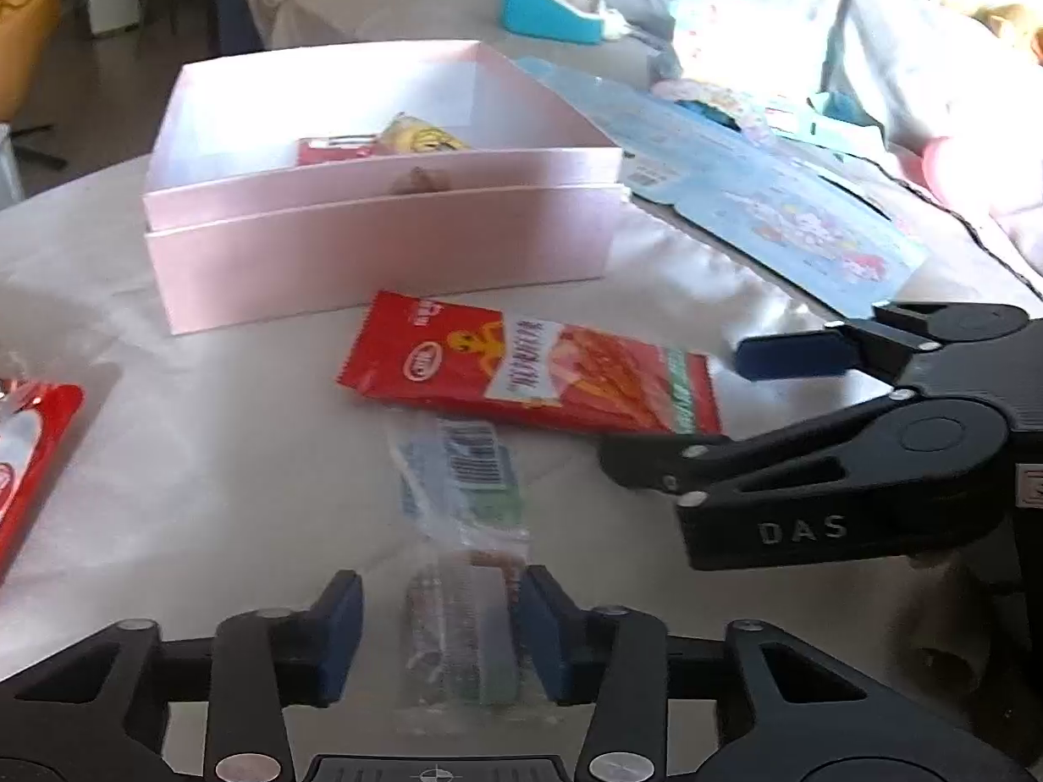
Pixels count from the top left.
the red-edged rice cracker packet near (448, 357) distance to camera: 23.5 cm
